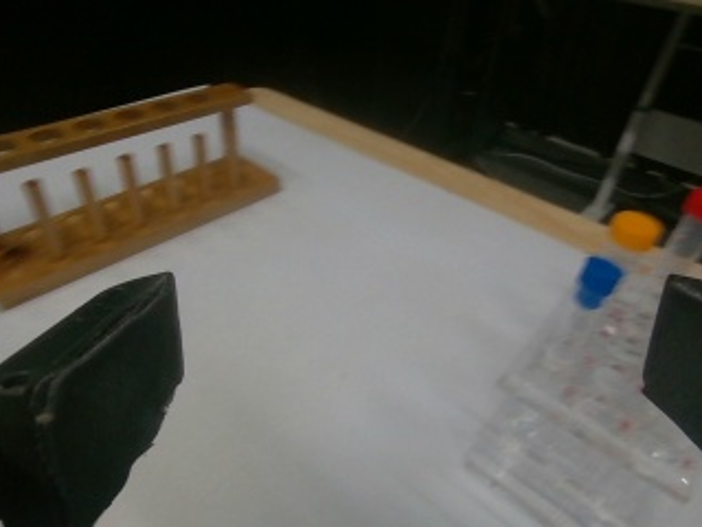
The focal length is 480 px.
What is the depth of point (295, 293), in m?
0.348
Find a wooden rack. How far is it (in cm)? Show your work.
Location: (27, 260)
Edge pixels: (77, 117), (122, 257)
Span in pixels = √((122 − 77)² + (257 − 117)²) = 147 px
Physical span ≈ 10.6 cm
Depth = focal length × physical span ÷ span in pixels = 480 × 10.6 ÷ 147 = 34.6 cm
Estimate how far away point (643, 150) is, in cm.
155.5
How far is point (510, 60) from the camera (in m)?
1.740
